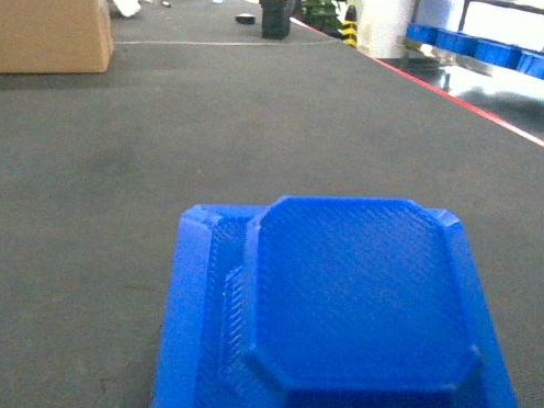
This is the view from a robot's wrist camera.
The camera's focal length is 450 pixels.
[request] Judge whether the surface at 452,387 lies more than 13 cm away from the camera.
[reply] No
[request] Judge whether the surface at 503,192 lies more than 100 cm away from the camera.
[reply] No
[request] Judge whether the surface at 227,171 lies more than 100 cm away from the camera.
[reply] No
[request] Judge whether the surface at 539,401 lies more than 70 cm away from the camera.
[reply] No
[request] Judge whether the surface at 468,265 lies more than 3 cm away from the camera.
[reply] Yes
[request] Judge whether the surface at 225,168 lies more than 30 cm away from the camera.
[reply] Yes
